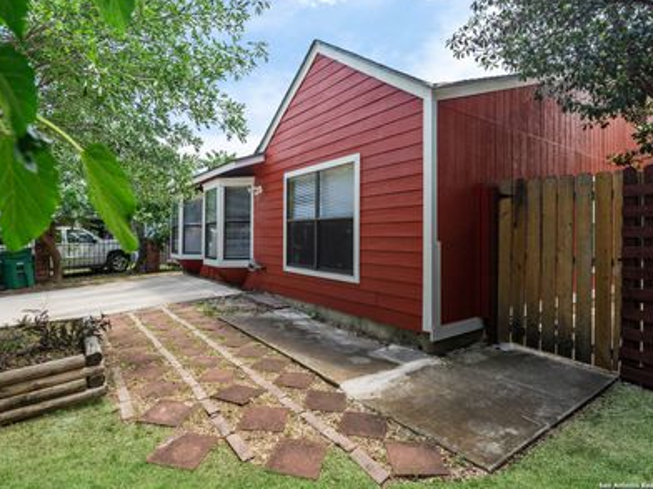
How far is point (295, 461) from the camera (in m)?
2.400
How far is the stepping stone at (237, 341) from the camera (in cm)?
470.3
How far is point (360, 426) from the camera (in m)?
2.783
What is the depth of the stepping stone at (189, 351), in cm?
437.9
